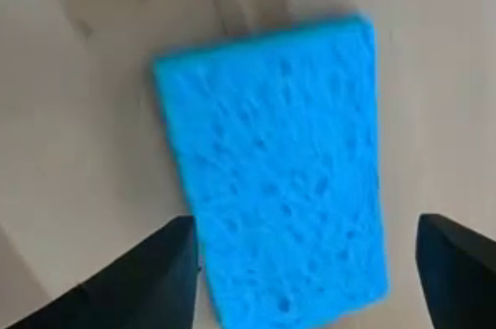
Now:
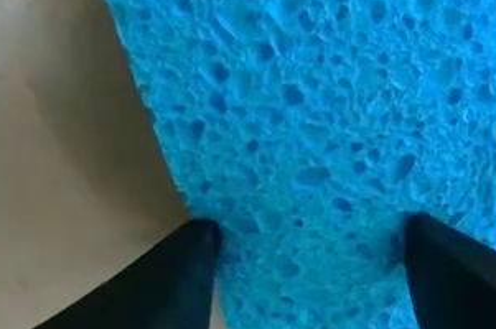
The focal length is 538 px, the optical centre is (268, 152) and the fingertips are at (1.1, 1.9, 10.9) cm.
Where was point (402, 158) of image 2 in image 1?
[320, 180]
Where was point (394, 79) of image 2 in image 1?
[316, 135]
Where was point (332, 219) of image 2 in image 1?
[279, 217]
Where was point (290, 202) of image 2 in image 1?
[255, 207]
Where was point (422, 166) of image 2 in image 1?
[333, 185]
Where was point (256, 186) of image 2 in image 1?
[236, 197]
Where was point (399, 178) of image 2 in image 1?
[318, 192]
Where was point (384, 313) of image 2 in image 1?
[307, 276]
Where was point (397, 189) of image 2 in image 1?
[317, 199]
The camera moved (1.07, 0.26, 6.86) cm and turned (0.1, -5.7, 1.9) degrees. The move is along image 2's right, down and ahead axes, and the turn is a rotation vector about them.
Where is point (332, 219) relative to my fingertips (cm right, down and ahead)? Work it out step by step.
Same point in image 1: (279, 217)
Lens distortion: small
With the camera's turn undone = (279, 217) rotated by (-0.1, 5.7, -1.9) degrees = (335, 217)
Disparity in x = 335 - 332 = 3 px, too small to triangulate
Depth by eye ≈ 9.8 cm
Right of the camera = (x - centre x) × depth / focal length = (332 - 268) × 9.8 / 538 = 1.2 cm
Down from the camera = (y - centre y) × depth / focal length = (219 - 152) × 9.8 / 538 = 1.2 cm
From the fingertips = (right, down, depth) - fingertips = (1.2, 1.2, 9.8) - (1.1, 1.9, 10.9) = (0.1, -0.7, -1.1) cm
Would closing now pinch that exact spot? yes
